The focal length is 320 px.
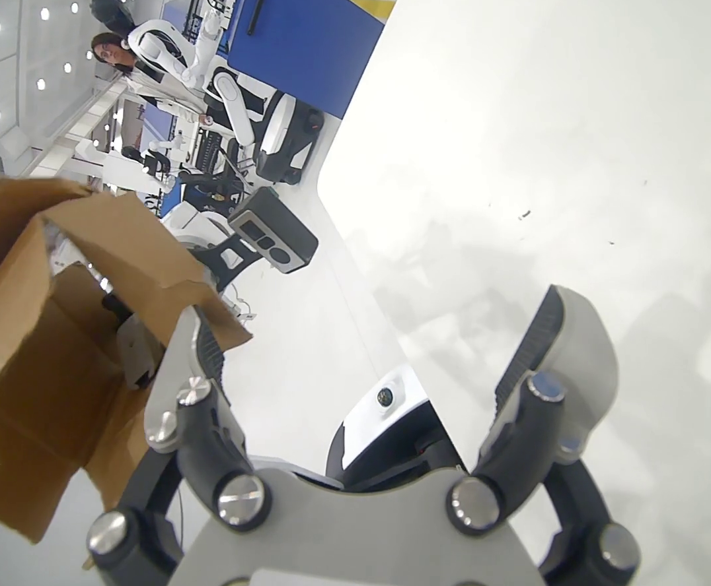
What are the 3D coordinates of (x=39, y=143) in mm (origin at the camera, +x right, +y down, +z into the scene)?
(-5008, -2378, 4675)

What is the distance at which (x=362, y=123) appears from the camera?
1.823 feet

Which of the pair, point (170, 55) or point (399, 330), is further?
point (170, 55)

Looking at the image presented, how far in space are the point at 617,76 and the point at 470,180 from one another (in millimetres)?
142

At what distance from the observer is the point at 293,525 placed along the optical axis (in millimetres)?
54

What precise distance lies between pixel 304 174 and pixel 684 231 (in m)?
2.717

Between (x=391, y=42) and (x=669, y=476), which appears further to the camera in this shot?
(x=391, y=42)

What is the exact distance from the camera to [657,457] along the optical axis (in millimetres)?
191

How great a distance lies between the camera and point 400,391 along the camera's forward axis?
0.801 metres

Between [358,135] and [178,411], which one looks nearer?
[178,411]

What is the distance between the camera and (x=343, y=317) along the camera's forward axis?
1.864 m

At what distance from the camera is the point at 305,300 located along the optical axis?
89.84 inches

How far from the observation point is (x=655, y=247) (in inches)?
8.16

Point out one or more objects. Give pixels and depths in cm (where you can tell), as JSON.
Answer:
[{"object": "open carton", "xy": [53, 348]}, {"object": "bare tabletop", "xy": [581, 117], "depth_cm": 25.7}]

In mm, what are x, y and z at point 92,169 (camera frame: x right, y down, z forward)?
(-4163, -1969, 4830)

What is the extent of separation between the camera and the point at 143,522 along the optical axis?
6.5 cm

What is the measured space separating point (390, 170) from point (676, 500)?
442 mm

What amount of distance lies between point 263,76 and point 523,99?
127.2 centimetres
